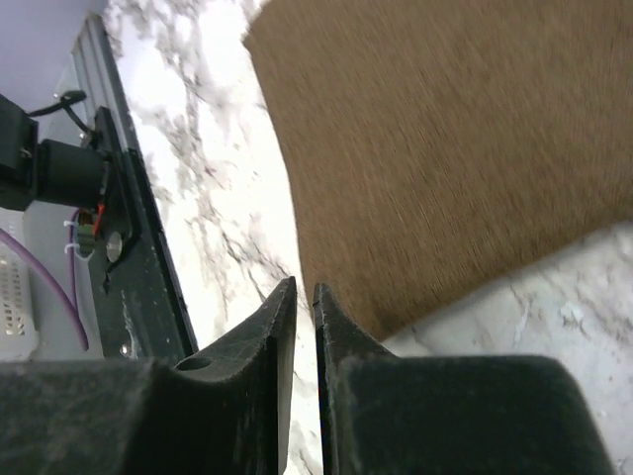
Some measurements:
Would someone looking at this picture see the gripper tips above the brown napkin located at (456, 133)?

no

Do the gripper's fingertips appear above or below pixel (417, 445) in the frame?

above

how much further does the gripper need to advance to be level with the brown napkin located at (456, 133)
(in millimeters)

61 mm

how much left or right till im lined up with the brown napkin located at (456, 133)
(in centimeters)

right 6.5 cm

